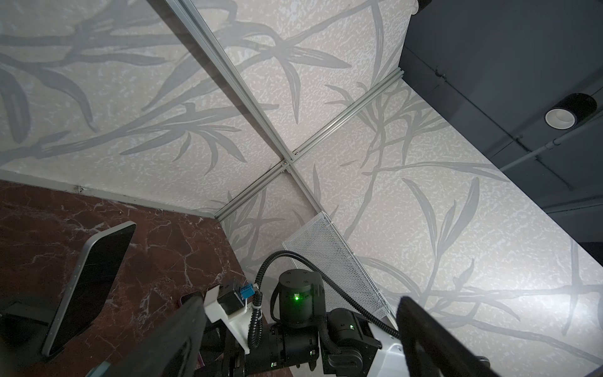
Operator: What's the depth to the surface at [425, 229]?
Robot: about 73.8 cm
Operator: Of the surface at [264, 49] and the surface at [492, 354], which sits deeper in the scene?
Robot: the surface at [492, 354]
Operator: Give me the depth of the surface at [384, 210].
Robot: about 78.3 cm
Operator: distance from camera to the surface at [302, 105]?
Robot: about 70.3 cm
